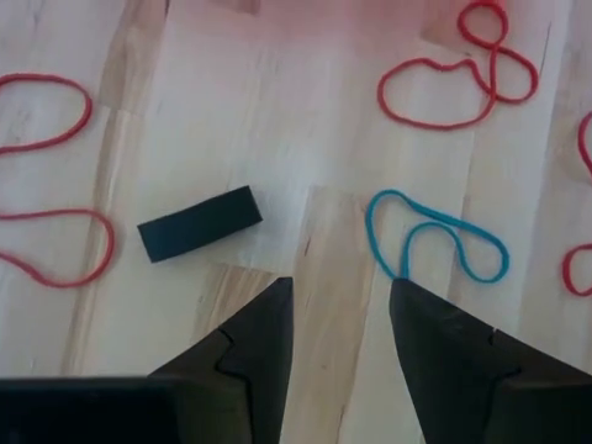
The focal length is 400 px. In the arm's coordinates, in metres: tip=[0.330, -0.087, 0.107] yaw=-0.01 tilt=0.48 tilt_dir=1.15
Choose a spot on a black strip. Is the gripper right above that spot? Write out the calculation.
Black strip: pixel (183, 232)
Going straight down, the gripper lands at: (289, 280)
Error right in the image ≈ -0.051 m
Error up in the image ≈ 0.023 m
Image right, in the arm's axes = (cos(yaw), sin(yaw)) = (cos(-0.01), sin(-0.01)) = (1.000, -0.010)
Image up, in the arm's axes = (-sin(yaw), cos(yaw)) = (0.010, 1.000)
Move = error right × image right + error up × image up = -0.051 × (1.000, -0.010) + 0.023 × (0.010, 1.000) = (-0.051, 0.024) m
Goal = tip + move = (0.330, -0.087) + (-0.051, 0.024) = (0.279, -0.063) m
Distance to move = √((-0.051)² + 0.024²) = 0.056 m
Lined up (within 0.02 m)? 0.056 ≥ 0.02, so no
